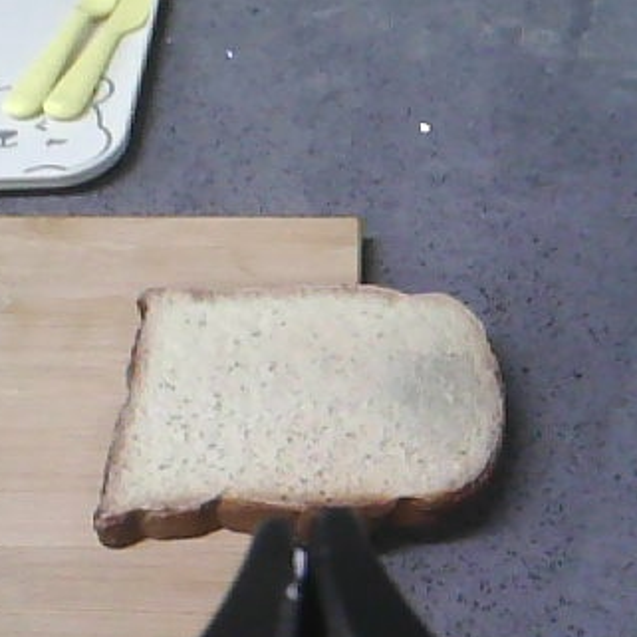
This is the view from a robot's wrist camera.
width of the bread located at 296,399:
13.6 cm
